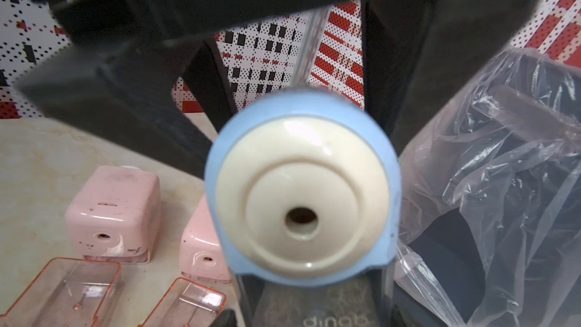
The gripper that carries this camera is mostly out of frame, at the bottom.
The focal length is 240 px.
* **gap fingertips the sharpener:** 2.2 inches
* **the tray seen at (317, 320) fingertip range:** 0.6 inches
